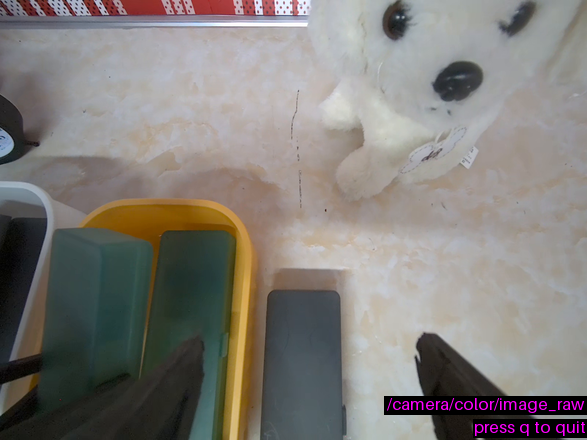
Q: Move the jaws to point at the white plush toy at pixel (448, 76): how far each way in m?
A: 0.063 m right / 0.091 m up
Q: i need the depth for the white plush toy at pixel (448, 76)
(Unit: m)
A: ~0.112 m
